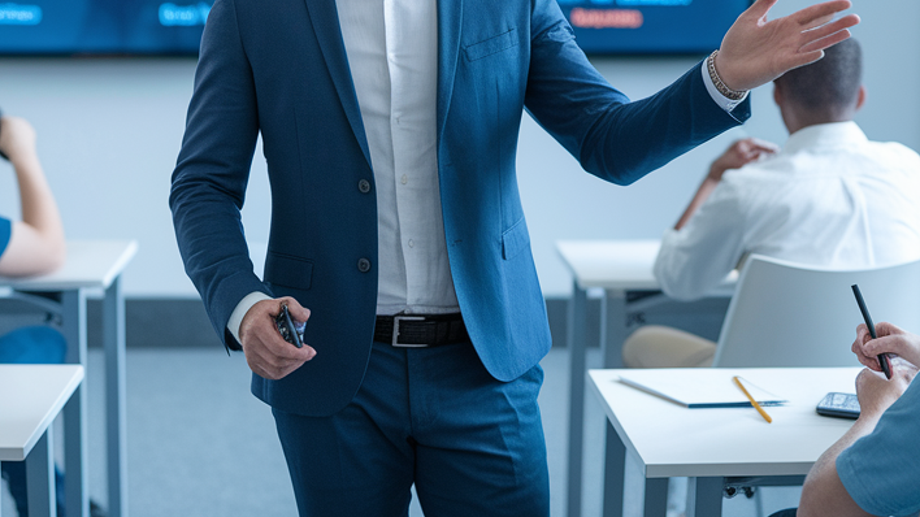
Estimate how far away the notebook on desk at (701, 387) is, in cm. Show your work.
Opposite edges: (616, 379), (786, 400)
Real size: about 28.9 cm
Size in the image = sqrt((786 - 616)^2 + (400 - 379)^2) = 171 px
Focal length: about 1080 px
Depth = focal length * real size / size in the image = 1080 * 28.9 / 171 = 182.5 cm
